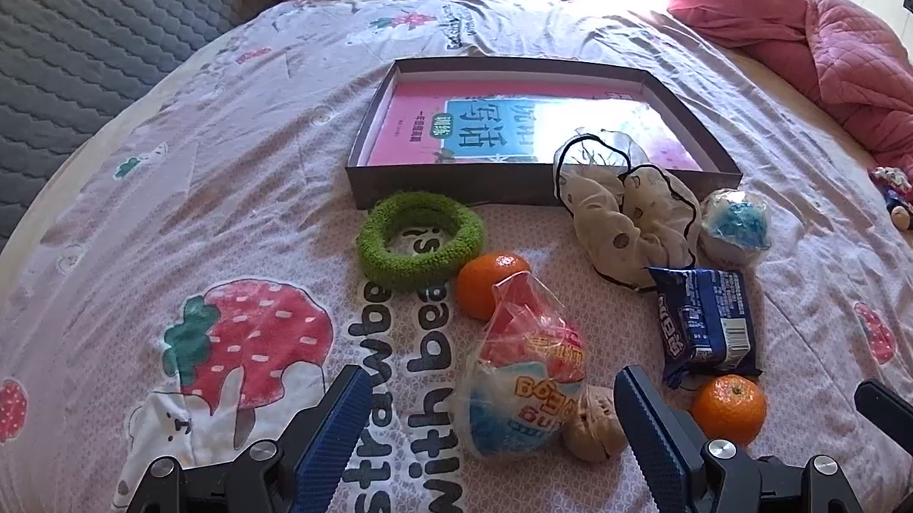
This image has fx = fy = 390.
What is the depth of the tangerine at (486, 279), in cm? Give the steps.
True span: about 3.7 cm
Opposite edges: (462, 310), (509, 253)
Span in the image = sqrt((509 - 462)^2 + (310 - 253)^2) = 74 px
Depth = focal length * true span / span in the image = 390 * 3.7 / 74 = 19.5 cm
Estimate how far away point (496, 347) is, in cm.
14.4
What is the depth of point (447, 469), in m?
0.152
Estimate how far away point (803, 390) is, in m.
0.174
